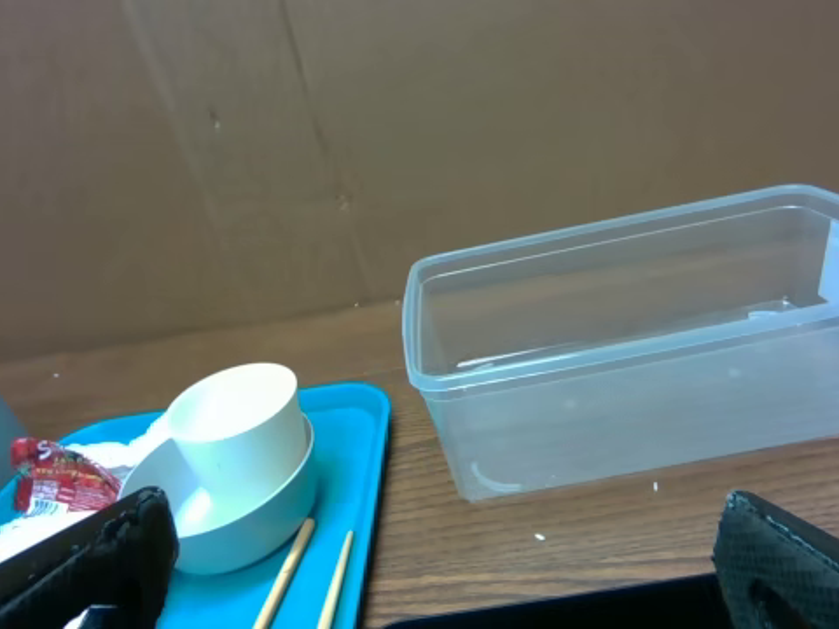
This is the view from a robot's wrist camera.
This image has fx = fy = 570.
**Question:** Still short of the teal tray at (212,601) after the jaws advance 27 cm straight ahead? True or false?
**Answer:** False.

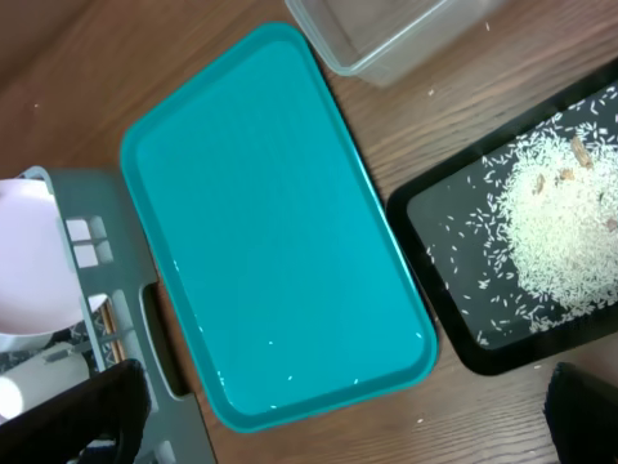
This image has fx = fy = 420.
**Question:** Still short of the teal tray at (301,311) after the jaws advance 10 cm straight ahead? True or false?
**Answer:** True.

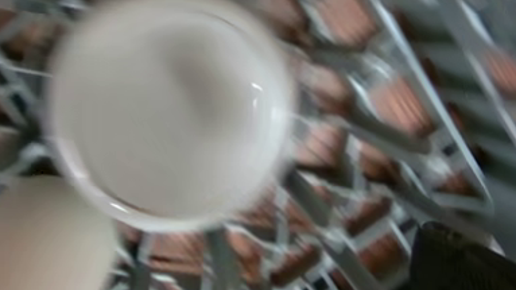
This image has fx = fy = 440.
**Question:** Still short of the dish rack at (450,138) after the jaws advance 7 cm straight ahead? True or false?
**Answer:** True.

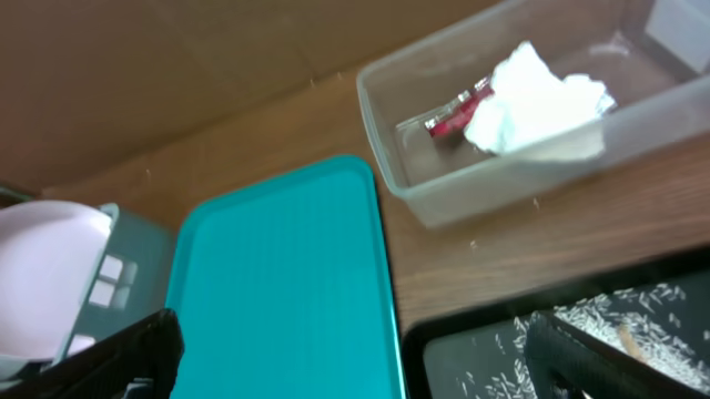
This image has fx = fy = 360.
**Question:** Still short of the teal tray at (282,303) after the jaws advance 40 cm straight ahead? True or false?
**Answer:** False.

